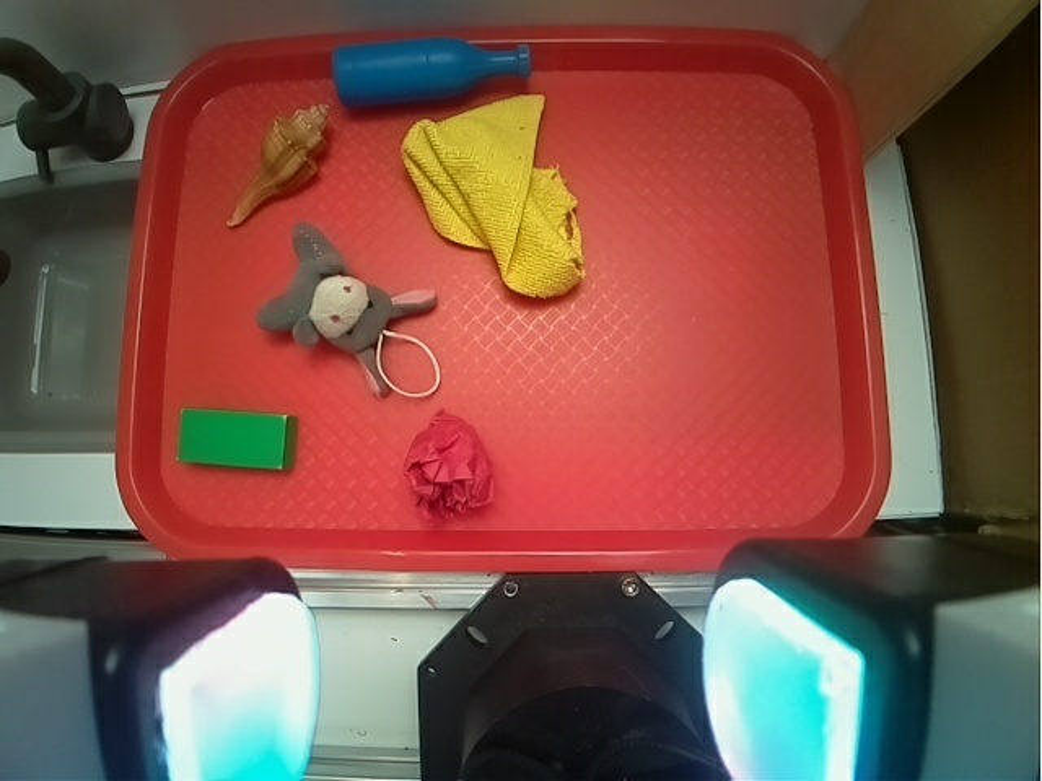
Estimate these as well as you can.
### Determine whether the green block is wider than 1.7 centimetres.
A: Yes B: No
A

